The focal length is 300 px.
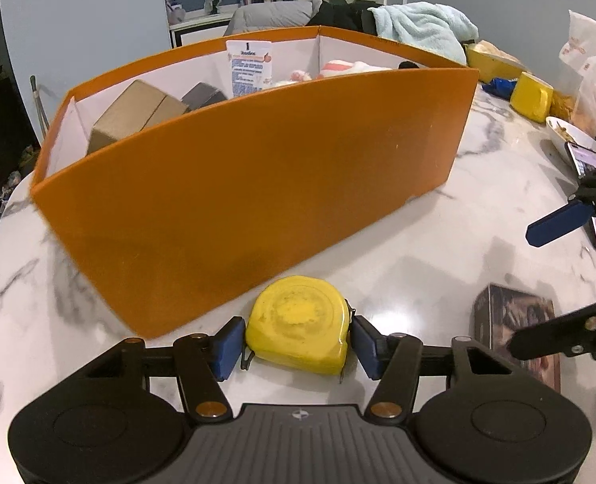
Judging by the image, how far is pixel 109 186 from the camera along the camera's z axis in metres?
0.085

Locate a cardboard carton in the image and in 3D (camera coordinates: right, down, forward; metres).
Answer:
(136, 112), at (-0.088, -0.071, 0.134)

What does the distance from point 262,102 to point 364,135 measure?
0.064 m

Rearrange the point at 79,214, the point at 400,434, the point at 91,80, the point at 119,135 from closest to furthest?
the point at 400,434 → the point at 79,214 → the point at 119,135 → the point at 91,80

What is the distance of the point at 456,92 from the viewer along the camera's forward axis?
6.55 inches

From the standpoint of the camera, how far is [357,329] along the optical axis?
0.406ft

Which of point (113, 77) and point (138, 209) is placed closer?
point (138, 209)

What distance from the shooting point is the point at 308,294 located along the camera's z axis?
136 mm

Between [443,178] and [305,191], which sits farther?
[443,178]

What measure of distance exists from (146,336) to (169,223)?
7.4 cm

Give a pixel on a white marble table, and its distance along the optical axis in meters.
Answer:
[439,240], 0.199 meters

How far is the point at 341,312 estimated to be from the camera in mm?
131

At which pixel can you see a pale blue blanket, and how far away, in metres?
(423, 25), 0.495 metres

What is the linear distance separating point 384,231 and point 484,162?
0.598ft

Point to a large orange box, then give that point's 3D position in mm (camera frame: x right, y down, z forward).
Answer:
[259, 176], at (-16, -28, 123)

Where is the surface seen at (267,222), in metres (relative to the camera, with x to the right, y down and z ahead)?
(-0.015, -0.009, 0.144)

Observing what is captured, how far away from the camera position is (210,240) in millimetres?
129

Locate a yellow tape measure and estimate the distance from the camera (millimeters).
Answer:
(299, 324), 127 millimeters

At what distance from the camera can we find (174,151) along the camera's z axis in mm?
93

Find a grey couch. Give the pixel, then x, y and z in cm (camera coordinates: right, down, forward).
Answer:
[276,13], at (-6.2, -63.0, 64.1)

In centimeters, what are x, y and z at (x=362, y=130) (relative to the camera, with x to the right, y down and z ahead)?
(3.2, -5.6, 14.1)

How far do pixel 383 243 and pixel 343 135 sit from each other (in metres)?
0.089

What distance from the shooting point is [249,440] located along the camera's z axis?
0.162 ft
